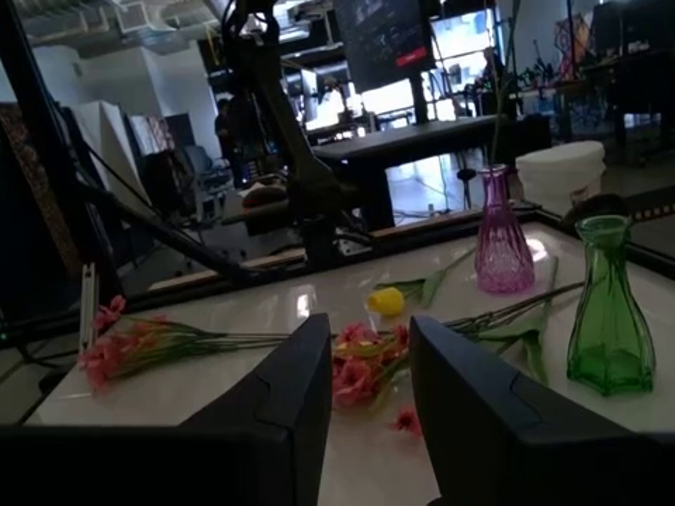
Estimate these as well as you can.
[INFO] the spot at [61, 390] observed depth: 54.4 centimetres.
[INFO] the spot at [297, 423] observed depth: 6.0 centimetres.
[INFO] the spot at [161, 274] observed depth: 85.9 centimetres.
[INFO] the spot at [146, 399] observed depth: 48.2 centimetres.
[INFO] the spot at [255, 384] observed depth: 7.0 centimetres.
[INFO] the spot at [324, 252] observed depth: 75.9 centimetres.
